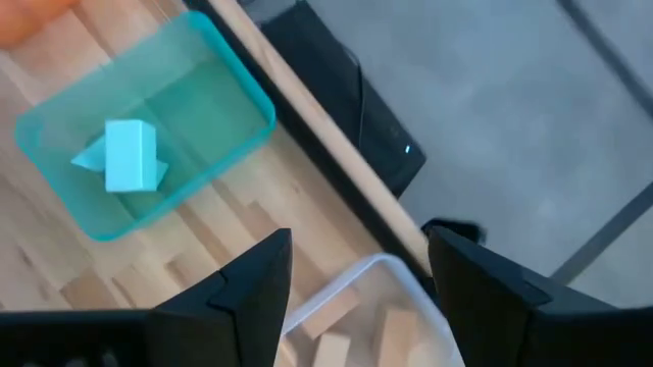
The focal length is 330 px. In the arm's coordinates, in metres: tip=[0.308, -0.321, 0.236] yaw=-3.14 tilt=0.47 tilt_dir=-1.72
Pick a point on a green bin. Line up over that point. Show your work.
Green bin: at (209, 102)
Spot straight below the gripper: (324, 226)
Offset right in the picture ≈ -0.125 m
Offset up in the picture ≈ 0.130 m
Picture right, in the arm's axes = (cos(yaw), sin(yaw)) = (cos(-3.14), sin(-3.14)) = (-1.000, -0.002)
Picture up, in the arm's axes = (-sin(yaw), cos(yaw)) = (0.002, -1.000)
Move = offset right × picture right + offset up × picture up = -0.125 × (-1.000, -0.002) + 0.130 × (0.002, -1.000) = (0.125, -0.130) m
Target = tip + move = (0.308, -0.321) + (0.125, -0.130) = (0.433, -0.451) m
Distance to move = √(0.125² + (-0.130)²) = 0.180 m
Lined up to begin with (within 0.02 m)? 0.180 ≥ 0.02, so no
